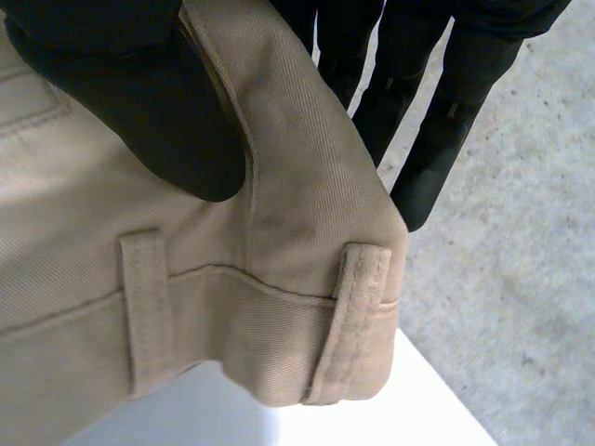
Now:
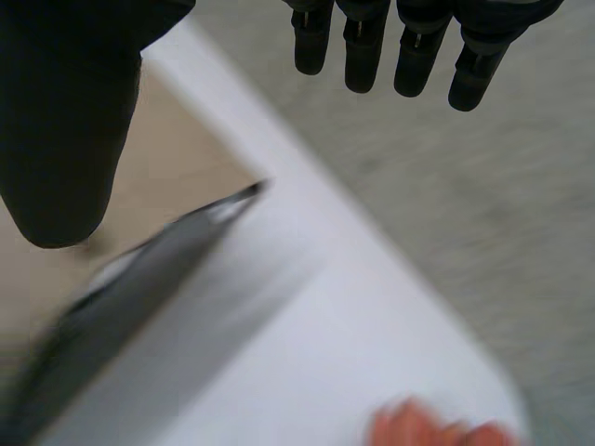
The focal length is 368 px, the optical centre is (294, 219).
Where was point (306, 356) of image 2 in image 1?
out of view
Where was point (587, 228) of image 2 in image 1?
out of view
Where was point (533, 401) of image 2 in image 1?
out of view
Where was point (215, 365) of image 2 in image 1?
out of view
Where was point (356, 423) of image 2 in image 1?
out of view
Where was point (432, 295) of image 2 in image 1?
[480, 424]
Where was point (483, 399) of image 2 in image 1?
out of view
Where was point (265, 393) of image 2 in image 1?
out of view
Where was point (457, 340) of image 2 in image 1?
out of view
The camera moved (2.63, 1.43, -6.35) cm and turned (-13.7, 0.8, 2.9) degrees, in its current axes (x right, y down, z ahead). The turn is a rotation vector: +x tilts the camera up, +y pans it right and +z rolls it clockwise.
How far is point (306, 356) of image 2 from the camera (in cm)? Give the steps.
In image 1: out of view, so can't triangulate
Depth by eye ≈ 32.6 cm
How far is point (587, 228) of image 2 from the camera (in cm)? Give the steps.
In image 1: out of view, so can't triangulate
Depth by eye ≈ 50.4 cm
